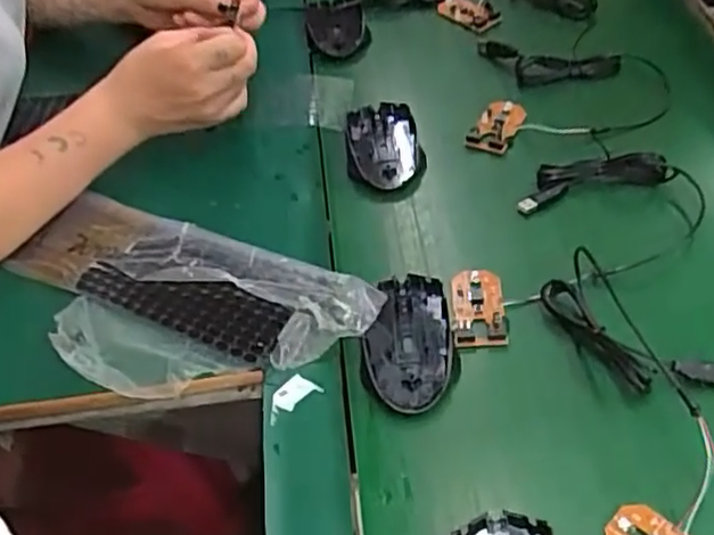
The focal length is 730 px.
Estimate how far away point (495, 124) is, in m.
0.644
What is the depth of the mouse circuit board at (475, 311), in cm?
51.5
